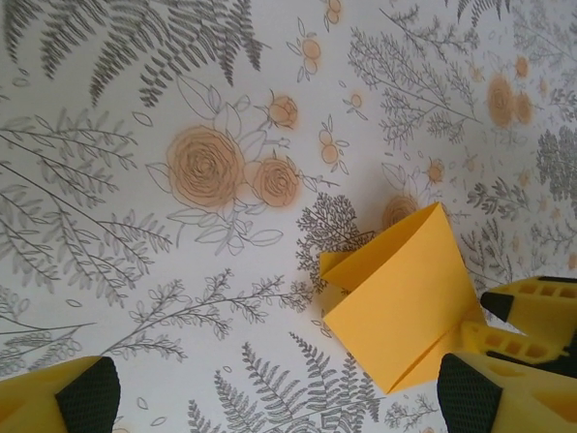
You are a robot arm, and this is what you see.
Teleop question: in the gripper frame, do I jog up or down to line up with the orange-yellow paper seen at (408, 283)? Down
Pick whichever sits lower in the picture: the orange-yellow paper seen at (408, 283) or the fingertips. The fingertips
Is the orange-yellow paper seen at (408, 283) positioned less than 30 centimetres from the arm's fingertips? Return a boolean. True
